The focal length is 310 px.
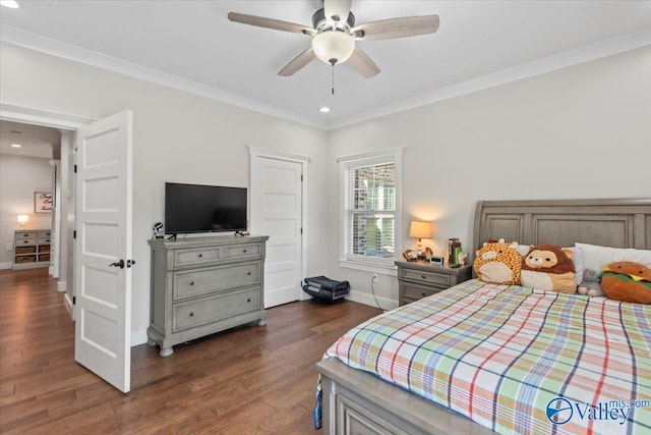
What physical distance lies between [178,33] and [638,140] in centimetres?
384

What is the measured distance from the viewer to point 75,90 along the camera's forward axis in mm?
2750

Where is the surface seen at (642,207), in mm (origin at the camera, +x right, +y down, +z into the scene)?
(2491, -80, 2412)

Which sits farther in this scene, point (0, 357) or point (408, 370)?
point (0, 357)

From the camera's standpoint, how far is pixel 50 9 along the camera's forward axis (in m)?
2.21

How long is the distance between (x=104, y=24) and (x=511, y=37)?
3.24 meters

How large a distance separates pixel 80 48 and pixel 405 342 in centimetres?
351

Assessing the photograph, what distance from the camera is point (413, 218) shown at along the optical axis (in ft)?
12.9

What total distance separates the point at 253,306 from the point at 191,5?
9.34 ft

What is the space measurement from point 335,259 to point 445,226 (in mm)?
1860

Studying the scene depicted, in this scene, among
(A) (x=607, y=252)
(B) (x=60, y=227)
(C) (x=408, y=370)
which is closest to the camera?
(C) (x=408, y=370)

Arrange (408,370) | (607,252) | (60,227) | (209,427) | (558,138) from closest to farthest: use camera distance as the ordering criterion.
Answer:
(408,370), (209,427), (607,252), (558,138), (60,227)

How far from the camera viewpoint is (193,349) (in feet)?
9.64

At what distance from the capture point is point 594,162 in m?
2.68

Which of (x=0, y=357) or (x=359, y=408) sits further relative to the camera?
(x=0, y=357)

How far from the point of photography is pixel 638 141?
250 centimetres

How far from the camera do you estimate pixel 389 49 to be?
270 centimetres

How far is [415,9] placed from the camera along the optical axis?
218 centimetres

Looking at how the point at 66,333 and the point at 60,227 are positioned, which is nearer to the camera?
the point at 66,333

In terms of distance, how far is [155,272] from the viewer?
3.11 m

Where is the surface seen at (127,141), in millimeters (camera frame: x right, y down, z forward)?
(-1479, -570, 2293)

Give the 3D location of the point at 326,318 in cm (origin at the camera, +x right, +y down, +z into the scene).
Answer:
(1, 127, 386)

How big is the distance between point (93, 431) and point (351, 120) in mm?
4235
